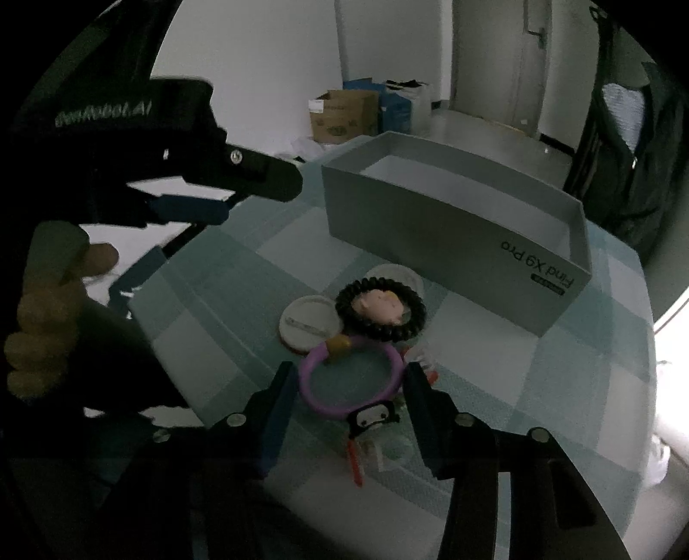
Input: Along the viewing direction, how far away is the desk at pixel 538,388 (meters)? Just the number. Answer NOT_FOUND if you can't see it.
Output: 0.124
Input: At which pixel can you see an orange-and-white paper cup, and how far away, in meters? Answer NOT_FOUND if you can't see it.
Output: NOT_FOUND
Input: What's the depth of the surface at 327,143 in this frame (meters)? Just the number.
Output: 1.017
